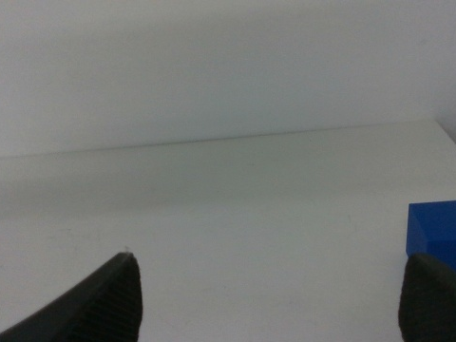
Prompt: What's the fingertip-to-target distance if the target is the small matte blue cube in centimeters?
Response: 23.9 cm

